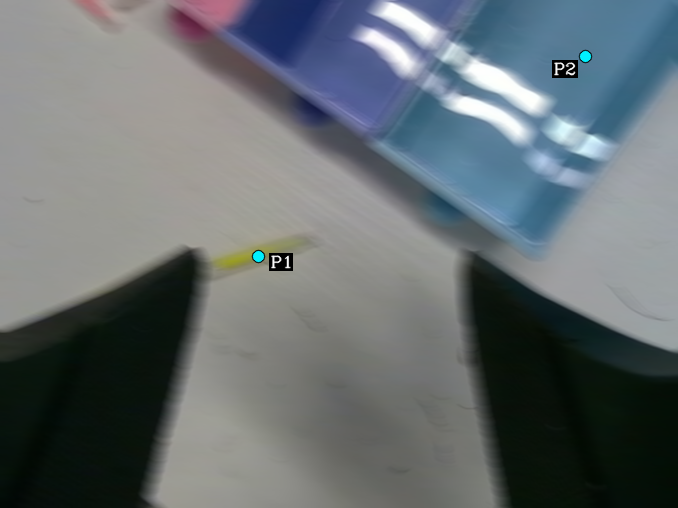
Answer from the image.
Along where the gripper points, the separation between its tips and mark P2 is 13 cm.
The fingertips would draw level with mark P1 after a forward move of 7 cm.
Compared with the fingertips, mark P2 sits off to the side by 12 cm to the right.
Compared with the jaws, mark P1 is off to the left.
